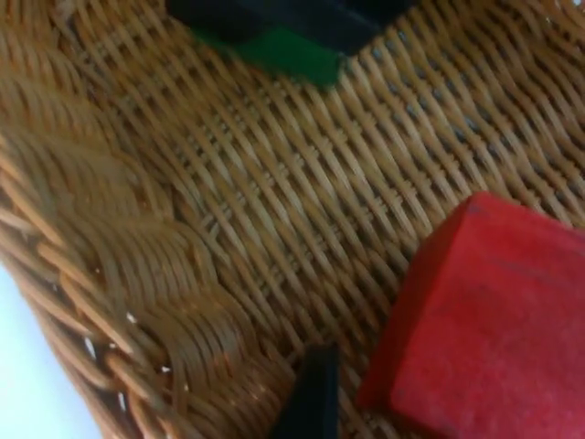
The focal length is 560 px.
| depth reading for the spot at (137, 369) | 10.7 centimeters |
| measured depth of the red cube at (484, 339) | 10.9 centimeters |
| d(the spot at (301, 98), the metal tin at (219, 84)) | No metal tin visible |
